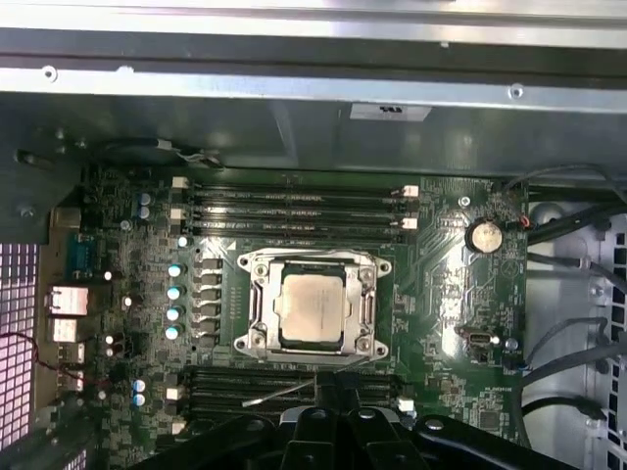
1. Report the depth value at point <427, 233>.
About 27 cm.
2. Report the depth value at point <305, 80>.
About 11 cm.
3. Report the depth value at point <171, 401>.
About 25 cm.
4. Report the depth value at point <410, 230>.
About 25 cm.
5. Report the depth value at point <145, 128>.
About 20 cm.
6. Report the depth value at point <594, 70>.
About 11 cm.
